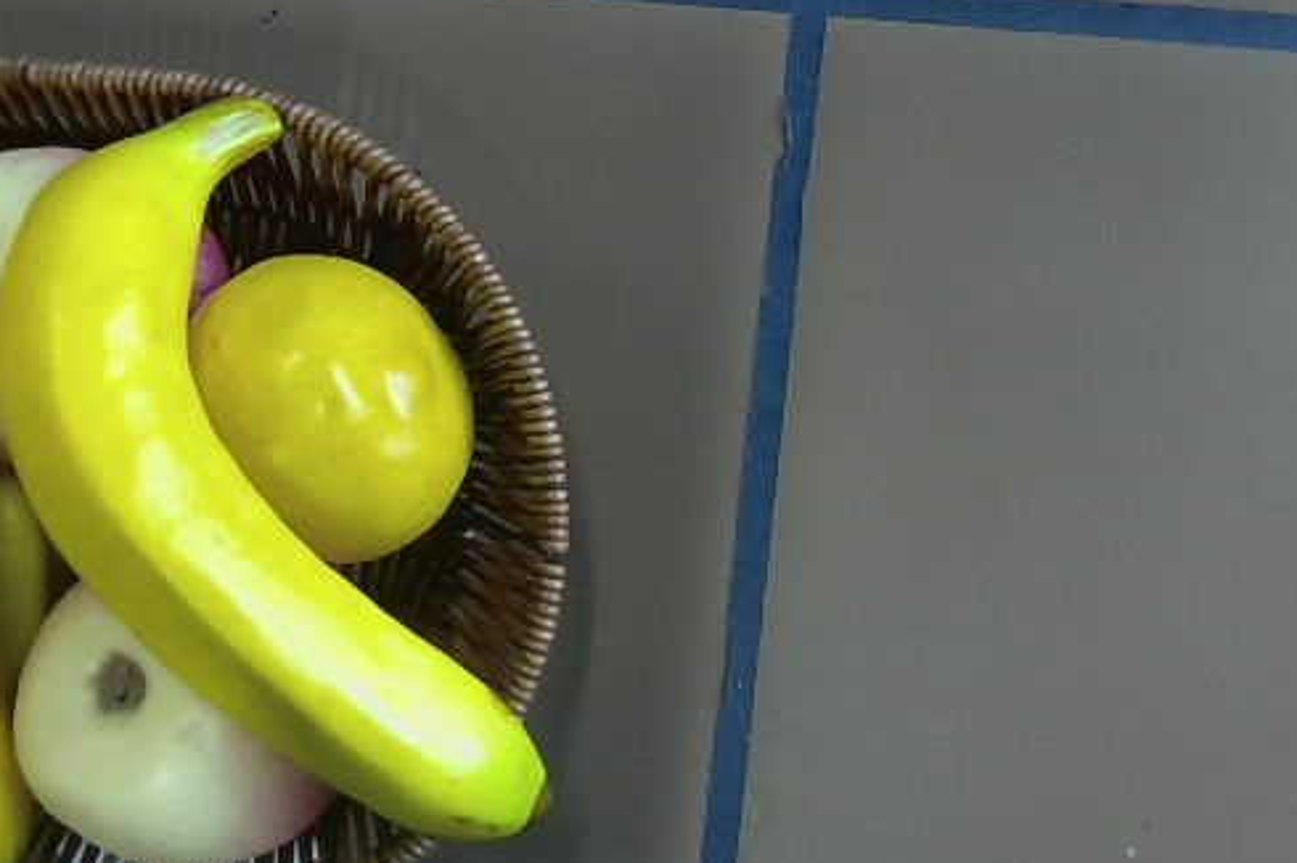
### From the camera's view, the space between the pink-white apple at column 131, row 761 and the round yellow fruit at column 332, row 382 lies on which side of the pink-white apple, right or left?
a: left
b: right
b

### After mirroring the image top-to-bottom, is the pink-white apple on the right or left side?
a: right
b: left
b

